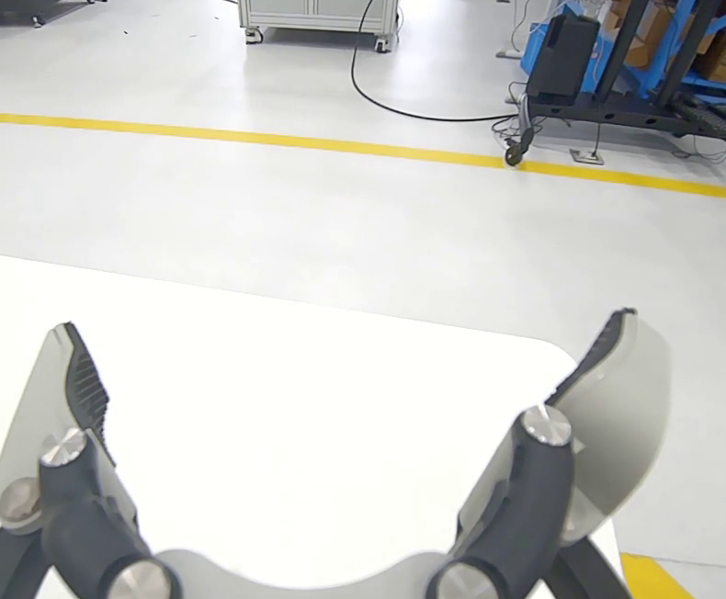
> In this image, is point (428, 502) over 50cm away from the camera?
A. No
B. Yes
A
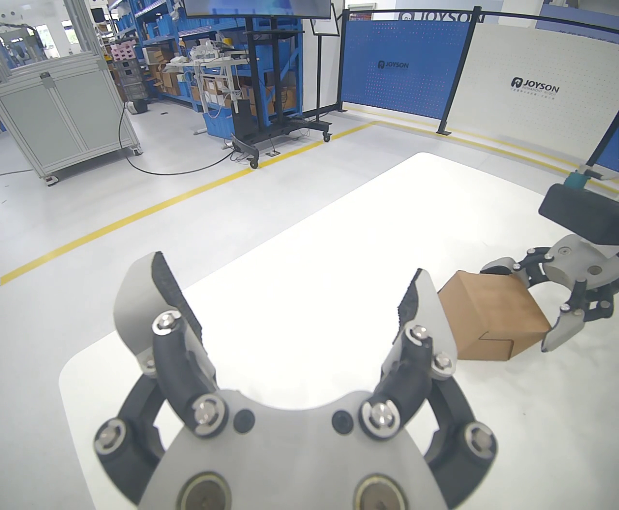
> In this image, is point (293, 95) over 600cm away from the camera?
A. No
B. Yes
A
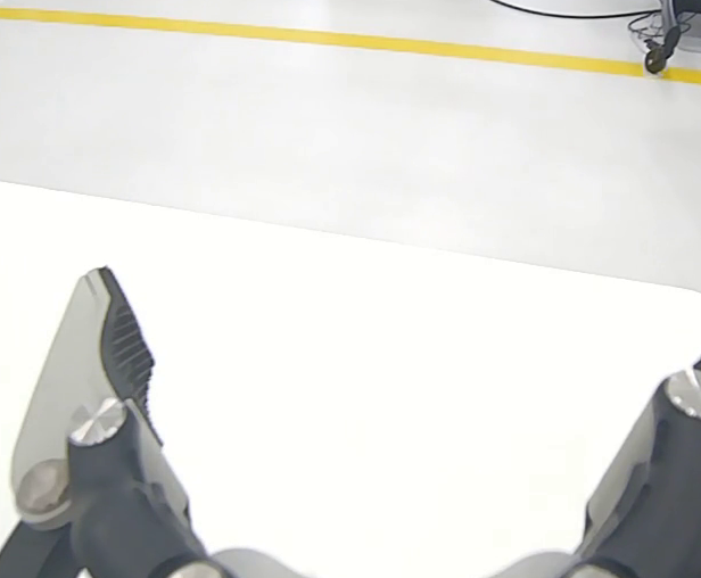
> In this image, is point (181, 570) over 2.7cm away from the camera?
A. Yes
B. No
A
